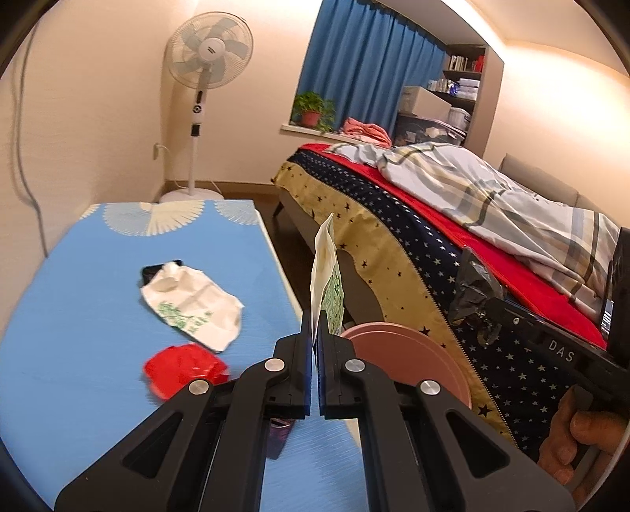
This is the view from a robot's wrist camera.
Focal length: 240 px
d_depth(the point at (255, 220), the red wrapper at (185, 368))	32.2 cm
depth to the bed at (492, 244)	37.8 cm
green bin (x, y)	not found
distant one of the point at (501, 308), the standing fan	the standing fan
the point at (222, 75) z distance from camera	89.8 cm
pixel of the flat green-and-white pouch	(326, 284)
